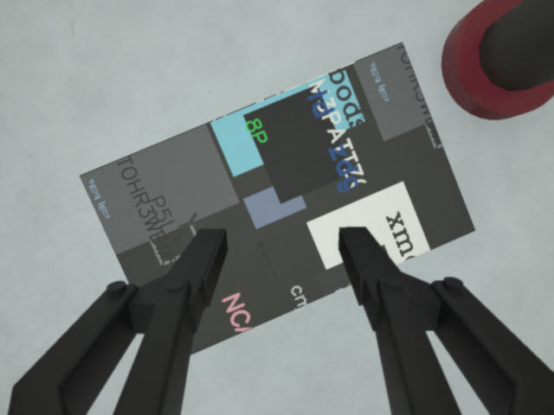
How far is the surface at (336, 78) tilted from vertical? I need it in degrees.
90

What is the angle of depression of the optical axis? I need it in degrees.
86

